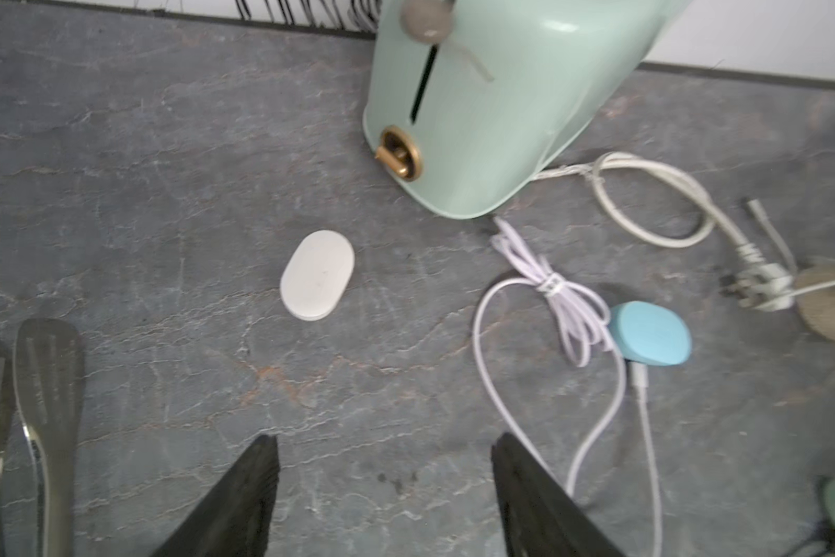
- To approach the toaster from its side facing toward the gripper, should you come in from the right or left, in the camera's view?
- Left.
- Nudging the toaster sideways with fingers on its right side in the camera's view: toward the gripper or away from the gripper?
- Toward the gripper.
